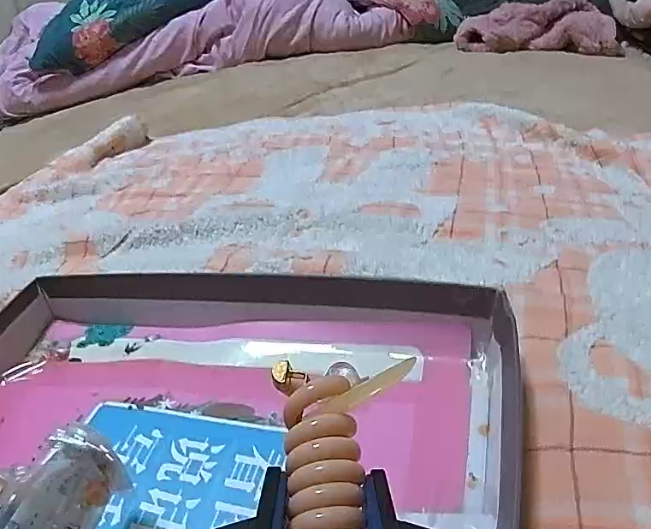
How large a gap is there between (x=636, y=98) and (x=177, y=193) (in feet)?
2.410

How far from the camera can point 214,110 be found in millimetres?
897

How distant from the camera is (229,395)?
0.257 m

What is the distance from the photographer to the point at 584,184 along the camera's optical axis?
0.448 metres

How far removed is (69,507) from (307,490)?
0.098m

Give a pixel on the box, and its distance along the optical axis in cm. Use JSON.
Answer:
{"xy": [510, 394], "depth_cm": 19.9}

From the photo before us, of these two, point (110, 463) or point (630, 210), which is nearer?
point (110, 463)

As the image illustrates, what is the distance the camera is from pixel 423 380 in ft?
0.828

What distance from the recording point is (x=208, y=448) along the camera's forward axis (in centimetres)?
22.4

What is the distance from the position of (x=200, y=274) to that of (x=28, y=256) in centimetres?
26.0

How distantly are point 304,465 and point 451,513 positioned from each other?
10.2cm

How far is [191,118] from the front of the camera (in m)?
0.881

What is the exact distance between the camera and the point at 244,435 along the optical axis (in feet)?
0.754

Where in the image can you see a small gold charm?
[283, 372]

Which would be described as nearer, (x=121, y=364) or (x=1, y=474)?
(x=1, y=474)

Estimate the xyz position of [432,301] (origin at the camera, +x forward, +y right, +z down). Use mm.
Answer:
(265, 55, 18)

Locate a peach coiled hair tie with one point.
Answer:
[326,505]

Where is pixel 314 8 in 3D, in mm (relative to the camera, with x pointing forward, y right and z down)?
(1304, -29, -696)

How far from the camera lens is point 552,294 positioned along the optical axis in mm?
304

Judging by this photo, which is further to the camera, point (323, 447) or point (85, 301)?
point (85, 301)
